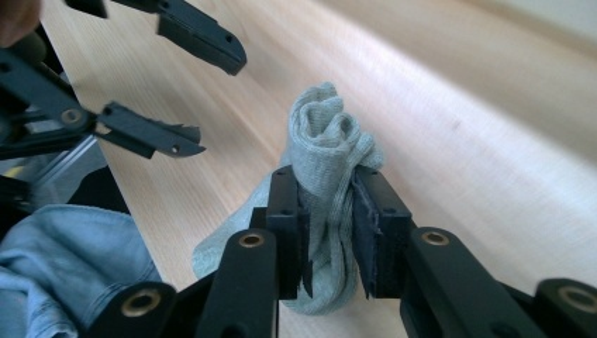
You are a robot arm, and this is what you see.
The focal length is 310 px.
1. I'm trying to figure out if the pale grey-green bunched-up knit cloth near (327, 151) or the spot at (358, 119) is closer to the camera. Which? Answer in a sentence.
The nearer to the camera, of the pale grey-green bunched-up knit cloth near (327, 151) and the spot at (358, 119), is the pale grey-green bunched-up knit cloth near (327, 151).
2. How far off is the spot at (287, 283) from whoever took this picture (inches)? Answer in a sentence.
Relative to the camera, the spot at (287, 283) sits at a depth of 2.9 inches.
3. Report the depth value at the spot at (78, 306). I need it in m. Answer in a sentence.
From where the picture was taken, the spot at (78, 306) is about 0.235 metres away.
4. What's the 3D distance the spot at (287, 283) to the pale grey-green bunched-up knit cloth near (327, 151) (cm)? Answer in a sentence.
The 3D distance between the spot at (287, 283) and the pale grey-green bunched-up knit cloth near (327, 151) comes to 3.8 centimetres.
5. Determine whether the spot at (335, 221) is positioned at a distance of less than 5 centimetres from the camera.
no
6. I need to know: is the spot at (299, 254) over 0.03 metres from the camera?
yes
